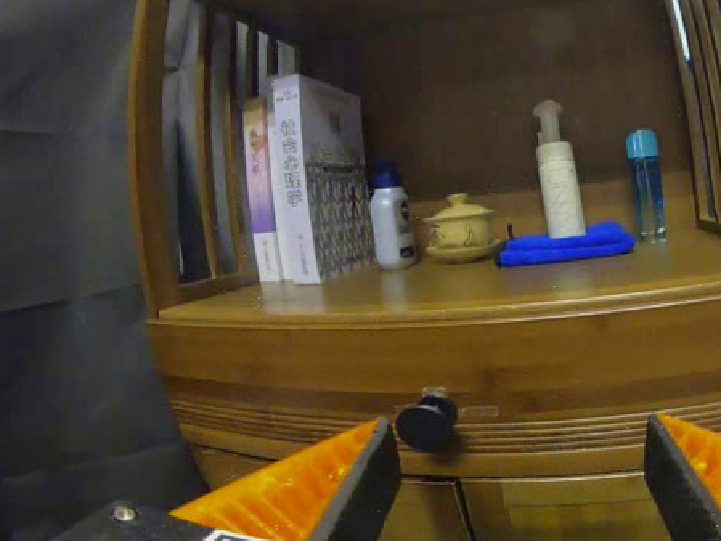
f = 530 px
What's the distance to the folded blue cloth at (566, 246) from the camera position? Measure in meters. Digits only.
0.488
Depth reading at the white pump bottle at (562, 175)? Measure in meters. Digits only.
0.549
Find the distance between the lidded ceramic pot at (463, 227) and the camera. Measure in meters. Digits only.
0.567
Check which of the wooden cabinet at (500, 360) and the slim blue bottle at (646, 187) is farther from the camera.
slim blue bottle
